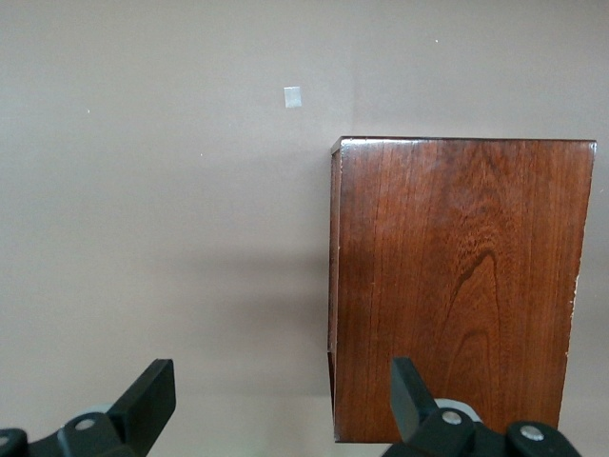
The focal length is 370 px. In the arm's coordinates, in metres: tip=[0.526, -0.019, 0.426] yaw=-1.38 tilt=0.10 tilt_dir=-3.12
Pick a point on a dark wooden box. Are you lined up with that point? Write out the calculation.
Dark wooden box: pixel (458, 233)
Going straight down, the gripper lands at: (305, 220)
Offset right in the picture ≈ 0.163 m
Offset up in the picture ≈ 0.016 m, after correcting for the viewing angle (in raw pixels, the point is below the landing spot)
Picture right, in the arm's axes = (cos(yaw), sin(yaw)) = (cos(-1.38), sin(-1.38)) = (0.190, -0.982)
Picture up, in the arm's axes = (-sin(yaw), cos(yaw)) = (0.982, 0.190)
Move = offset right · picture right + offset up · picture up = 0.163 · (0.190, -0.982) + 0.016 · (0.982, 0.190) = (0.047, -0.157) m
Goal = tip + move = (0.526, -0.019) + (0.047, -0.157) = (0.573, -0.176) m
Distance to move = √(0.047² + (-0.157)²) = 0.164 m
Lined up (within 0.02 m)? 0.164 ≥ 0.02, so no
